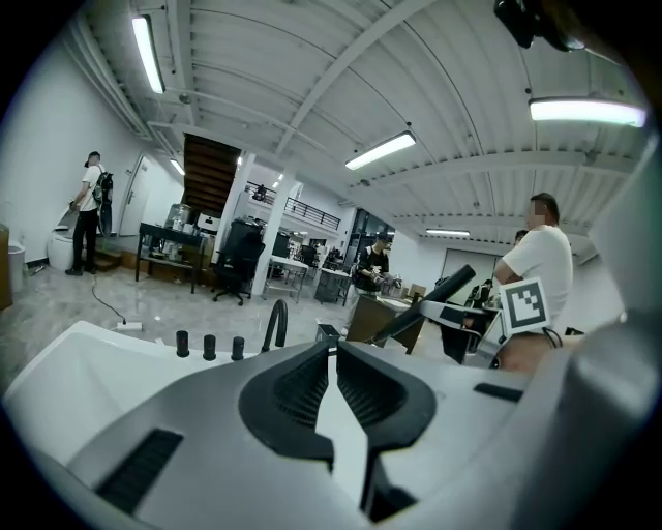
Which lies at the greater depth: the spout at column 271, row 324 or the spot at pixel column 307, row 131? spot at pixel column 307, row 131
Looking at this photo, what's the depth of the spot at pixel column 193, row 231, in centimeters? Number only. 248.2
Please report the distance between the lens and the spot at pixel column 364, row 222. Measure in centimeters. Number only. 587.8
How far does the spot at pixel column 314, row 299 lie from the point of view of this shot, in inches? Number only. 148.8
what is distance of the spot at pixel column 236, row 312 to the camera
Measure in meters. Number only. 1.970
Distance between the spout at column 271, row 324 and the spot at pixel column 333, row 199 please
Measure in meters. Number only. 6.538
